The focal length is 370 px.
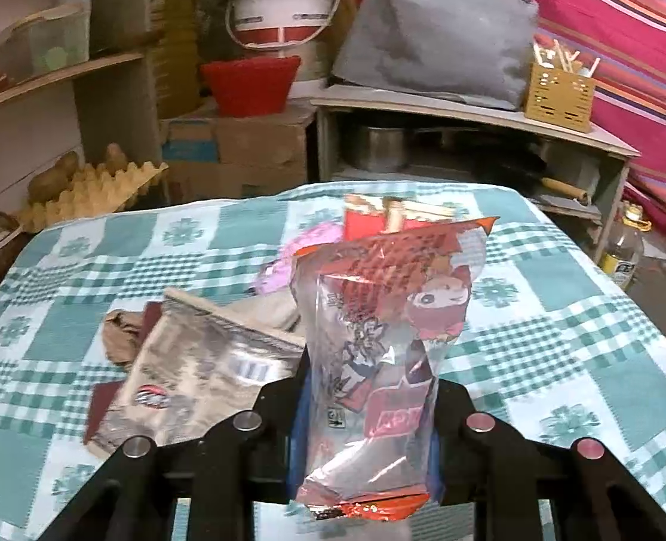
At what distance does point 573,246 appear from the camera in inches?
14.42

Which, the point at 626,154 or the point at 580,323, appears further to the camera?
the point at 626,154

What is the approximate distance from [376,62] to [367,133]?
8.06 inches

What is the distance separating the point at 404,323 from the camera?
0.296ft

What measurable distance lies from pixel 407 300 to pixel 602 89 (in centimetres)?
121.4

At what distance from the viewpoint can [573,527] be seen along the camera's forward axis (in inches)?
1.83

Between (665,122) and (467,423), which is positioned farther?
(665,122)

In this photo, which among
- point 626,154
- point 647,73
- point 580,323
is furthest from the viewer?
point 647,73

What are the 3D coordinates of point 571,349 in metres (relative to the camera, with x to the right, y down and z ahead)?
(0.190, 0.066, 0.248)

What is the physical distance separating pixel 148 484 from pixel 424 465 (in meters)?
0.061

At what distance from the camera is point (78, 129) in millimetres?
728

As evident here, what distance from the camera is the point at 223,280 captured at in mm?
334

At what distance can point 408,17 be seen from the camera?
68.3 centimetres

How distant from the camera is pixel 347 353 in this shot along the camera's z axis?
9.1 centimetres

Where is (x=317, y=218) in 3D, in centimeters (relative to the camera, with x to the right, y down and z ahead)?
(-1.8, -6.0, 42.1)

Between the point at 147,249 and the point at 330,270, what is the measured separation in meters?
0.348

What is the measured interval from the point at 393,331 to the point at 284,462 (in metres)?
0.041

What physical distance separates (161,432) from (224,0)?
1.123 m

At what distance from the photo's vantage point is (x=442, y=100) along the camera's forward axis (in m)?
0.776

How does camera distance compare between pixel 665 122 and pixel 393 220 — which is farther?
pixel 665 122

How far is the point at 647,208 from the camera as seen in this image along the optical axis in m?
1.003

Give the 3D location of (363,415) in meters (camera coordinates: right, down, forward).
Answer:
(0.007, 0.035, 0.084)

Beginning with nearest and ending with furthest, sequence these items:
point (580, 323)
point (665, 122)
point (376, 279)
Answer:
point (376, 279)
point (580, 323)
point (665, 122)
